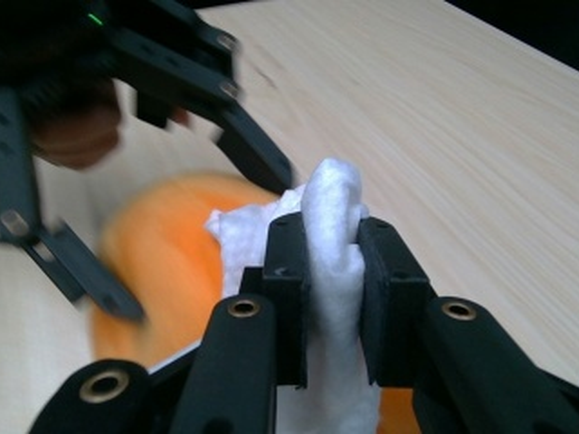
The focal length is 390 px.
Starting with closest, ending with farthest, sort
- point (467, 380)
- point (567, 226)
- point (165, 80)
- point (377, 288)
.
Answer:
point (467, 380) → point (377, 288) → point (165, 80) → point (567, 226)

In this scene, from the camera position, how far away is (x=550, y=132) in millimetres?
362

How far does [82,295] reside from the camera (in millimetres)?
122

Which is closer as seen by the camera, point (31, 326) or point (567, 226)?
point (31, 326)

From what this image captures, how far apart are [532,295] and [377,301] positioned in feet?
0.71

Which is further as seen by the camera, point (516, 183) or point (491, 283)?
point (516, 183)

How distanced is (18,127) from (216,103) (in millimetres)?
68

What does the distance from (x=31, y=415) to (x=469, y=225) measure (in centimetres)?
28.1

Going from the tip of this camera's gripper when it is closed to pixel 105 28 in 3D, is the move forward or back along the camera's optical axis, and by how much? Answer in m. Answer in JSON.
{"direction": "forward", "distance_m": 0.033}

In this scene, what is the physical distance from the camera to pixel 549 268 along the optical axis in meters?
0.26

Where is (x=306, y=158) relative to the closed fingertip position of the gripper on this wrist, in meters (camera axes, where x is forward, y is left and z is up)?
(0.204, -0.005, 0.054)

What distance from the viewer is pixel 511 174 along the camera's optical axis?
0.32 metres

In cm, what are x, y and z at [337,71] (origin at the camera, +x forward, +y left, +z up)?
(41.0, -5.0, 15.2)

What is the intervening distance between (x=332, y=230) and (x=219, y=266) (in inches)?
1.46

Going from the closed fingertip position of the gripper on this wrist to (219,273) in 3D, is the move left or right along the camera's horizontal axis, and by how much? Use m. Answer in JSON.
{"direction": "left", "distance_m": 0.028}

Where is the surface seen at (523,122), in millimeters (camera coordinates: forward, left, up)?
(371, -222, 90)

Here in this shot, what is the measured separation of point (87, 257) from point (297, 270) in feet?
0.28

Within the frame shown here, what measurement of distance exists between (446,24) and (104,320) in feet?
1.80

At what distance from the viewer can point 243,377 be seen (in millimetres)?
53

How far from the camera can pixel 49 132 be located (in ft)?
0.55

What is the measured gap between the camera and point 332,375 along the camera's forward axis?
0.09 meters

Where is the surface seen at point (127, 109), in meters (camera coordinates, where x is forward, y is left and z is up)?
(0.346, 0.143, 0.095)

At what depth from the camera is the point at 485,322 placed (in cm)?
6.4

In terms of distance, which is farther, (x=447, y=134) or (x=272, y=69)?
(x=272, y=69)

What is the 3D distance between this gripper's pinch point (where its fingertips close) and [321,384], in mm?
40

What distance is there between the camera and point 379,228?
3.66 inches

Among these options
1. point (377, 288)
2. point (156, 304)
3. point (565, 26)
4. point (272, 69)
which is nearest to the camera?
point (377, 288)
